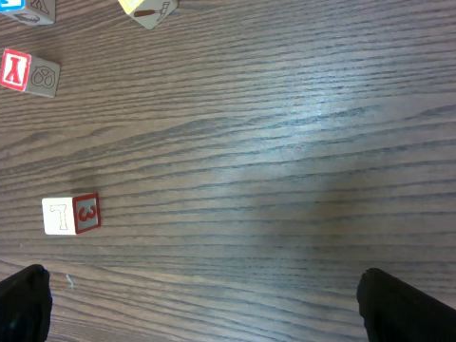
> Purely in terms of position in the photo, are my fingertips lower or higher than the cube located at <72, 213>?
Lower
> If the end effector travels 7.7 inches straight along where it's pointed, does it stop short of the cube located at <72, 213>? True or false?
False
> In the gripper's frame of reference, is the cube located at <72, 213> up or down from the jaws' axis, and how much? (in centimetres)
5.6 centimetres down
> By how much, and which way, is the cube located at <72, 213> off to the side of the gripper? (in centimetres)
10.7 centimetres left
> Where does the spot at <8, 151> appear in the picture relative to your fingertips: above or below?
Above
